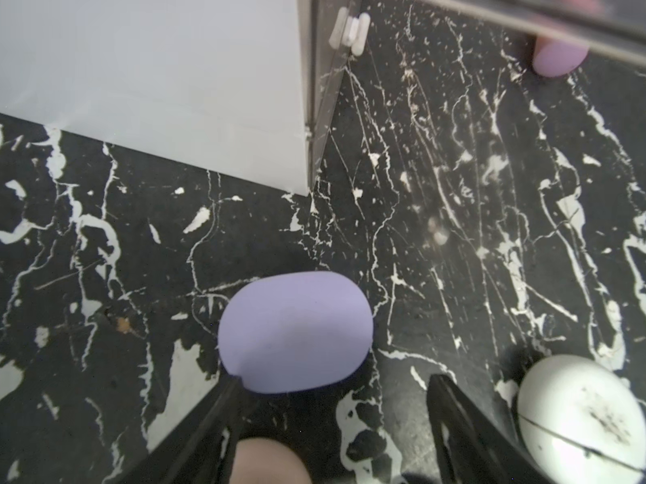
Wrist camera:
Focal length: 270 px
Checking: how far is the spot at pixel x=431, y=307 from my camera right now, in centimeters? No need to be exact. 13 cm
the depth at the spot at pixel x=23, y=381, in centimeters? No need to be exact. 12 cm
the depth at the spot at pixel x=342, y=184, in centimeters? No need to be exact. 14 cm
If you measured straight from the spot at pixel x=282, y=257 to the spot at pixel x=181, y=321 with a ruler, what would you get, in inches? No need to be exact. 2 in
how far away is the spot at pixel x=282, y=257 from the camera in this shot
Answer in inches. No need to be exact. 5 in
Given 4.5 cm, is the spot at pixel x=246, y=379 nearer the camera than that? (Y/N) N
